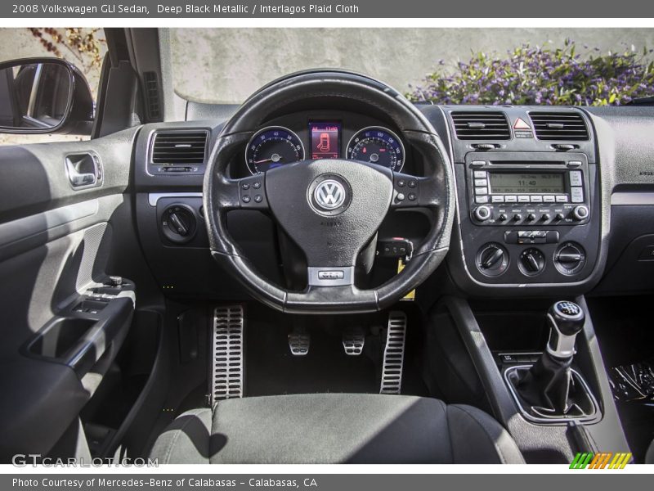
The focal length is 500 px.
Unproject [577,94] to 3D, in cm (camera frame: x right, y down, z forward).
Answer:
(177, -107, 353)

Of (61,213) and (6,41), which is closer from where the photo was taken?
(61,213)

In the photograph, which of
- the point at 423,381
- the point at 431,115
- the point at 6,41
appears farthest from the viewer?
the point at 6,41

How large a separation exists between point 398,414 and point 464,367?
0.48 meters

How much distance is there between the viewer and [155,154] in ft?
6.66

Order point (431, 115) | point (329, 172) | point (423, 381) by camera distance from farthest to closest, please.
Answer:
1. point (423, 381)
2. point (431, 115)
3. point (329, 172)

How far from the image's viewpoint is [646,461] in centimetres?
147

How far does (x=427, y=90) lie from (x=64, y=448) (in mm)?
3725

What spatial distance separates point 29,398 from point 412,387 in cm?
159

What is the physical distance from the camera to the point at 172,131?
203 cm

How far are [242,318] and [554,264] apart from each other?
1.38 meters

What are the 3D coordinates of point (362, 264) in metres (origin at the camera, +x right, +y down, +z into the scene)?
(0.13, 0.07, 1.77)

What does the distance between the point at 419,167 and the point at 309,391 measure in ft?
3.90

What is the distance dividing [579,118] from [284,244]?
4.03ft

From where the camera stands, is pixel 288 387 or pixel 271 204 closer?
pixel 271 204

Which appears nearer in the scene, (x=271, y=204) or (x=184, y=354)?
(x=271, y=204)

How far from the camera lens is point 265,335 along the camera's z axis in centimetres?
244

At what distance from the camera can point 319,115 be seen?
6.12 ft

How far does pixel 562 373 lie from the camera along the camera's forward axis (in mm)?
1602

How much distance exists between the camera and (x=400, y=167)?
1.85 meters

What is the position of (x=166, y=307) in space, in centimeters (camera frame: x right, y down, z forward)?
(-73, 28, 228)

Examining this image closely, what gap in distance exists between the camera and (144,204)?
2.07 metres

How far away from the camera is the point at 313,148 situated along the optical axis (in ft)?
6.16
